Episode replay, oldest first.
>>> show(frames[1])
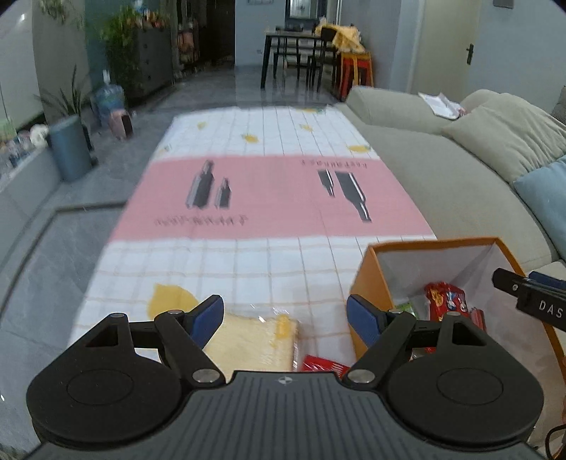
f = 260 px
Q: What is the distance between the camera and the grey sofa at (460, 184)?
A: 57.6 cm
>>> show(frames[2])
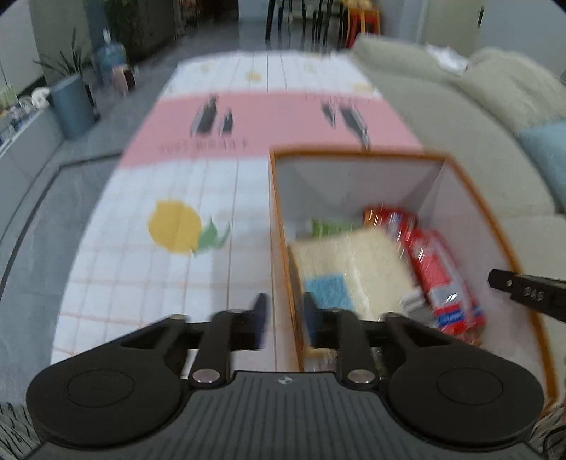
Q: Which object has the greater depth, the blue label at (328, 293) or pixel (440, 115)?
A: pixel (440, 115)
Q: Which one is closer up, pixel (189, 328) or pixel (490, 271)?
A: pixel (189, 328)
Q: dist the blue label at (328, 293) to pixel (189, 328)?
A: 13.7 cm
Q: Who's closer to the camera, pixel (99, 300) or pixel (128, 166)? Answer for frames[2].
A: pixel (99, 300)
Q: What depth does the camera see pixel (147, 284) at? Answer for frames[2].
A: 26.3 cm
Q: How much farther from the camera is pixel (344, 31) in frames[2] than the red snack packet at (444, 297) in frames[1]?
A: 200.7 cm
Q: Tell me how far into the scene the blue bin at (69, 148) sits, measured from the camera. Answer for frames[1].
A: 112.8 cm
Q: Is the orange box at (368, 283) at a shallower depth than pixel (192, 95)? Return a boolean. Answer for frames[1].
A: true
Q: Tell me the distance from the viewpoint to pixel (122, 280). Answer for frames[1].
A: 33.1 cm
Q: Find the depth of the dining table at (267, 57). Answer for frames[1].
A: 268.7 cm
